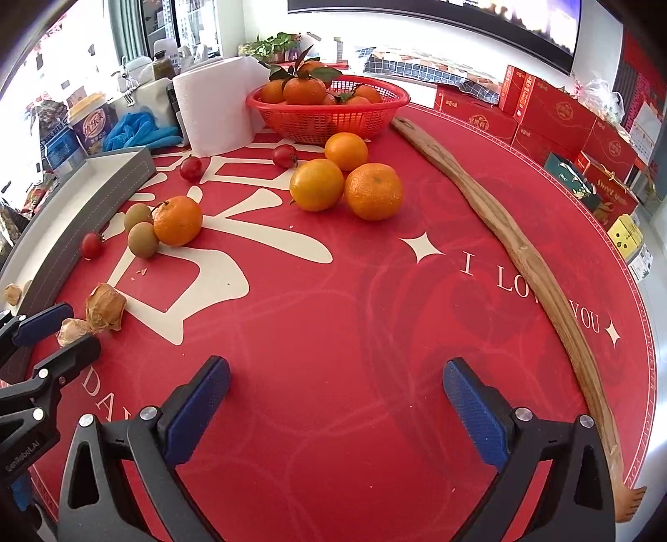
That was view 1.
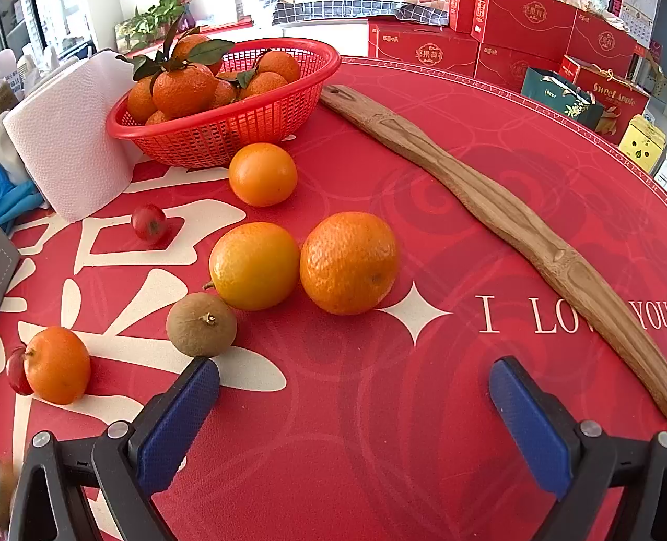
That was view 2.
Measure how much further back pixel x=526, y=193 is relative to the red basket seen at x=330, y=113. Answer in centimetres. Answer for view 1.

Approximately 3.1 cm.

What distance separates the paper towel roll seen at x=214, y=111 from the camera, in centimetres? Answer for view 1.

Approximately 18.7 cm.

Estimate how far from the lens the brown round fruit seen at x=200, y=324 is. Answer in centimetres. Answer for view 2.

Approximately 10.8 cm.

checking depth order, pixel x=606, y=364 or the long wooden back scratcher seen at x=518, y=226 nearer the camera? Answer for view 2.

Pixel x=606, y=364.

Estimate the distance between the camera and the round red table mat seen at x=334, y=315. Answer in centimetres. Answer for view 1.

Approximately 13.0 cm.

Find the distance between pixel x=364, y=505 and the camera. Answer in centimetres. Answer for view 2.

Approximately 8.6 cm.

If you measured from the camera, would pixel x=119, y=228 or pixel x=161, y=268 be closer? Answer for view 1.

Pixel x=161, y=268.

